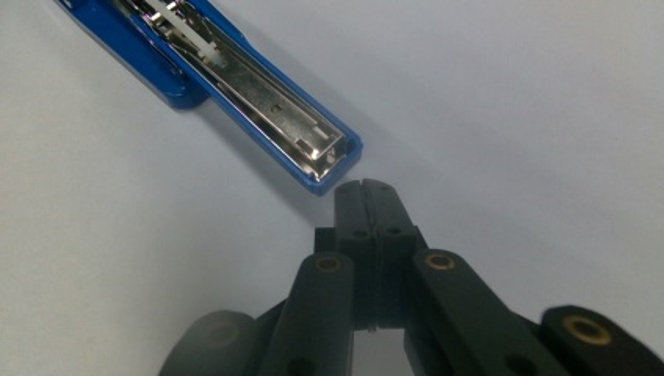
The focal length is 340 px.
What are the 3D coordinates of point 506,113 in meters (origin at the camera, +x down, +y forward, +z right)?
(-0.034, 0.154, 0.079)

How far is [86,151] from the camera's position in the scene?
0.516 feet

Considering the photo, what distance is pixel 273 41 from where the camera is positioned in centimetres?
17.2

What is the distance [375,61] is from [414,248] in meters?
0.115

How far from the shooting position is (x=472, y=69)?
0.162m

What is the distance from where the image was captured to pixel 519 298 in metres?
0.129

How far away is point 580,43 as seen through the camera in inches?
6.46

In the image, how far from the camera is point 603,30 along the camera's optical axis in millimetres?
166

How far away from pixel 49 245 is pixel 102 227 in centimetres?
2.3

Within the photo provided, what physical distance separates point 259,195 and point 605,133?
0.503 feet

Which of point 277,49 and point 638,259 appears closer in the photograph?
point 638,259

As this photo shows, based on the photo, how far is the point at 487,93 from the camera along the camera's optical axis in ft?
0.517

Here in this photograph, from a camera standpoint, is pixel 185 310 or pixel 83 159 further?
pixel 83 159

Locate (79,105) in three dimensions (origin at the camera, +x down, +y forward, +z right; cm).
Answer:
(-4.0, 16.6, -12.4)

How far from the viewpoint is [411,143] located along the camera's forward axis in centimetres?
15.2

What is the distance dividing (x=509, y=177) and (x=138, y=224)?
0.525ft

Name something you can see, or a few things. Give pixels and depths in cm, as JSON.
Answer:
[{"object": "stapler", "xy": [235, 79], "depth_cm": 12.6}]

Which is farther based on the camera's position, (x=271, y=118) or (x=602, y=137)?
(x=602, y=137)
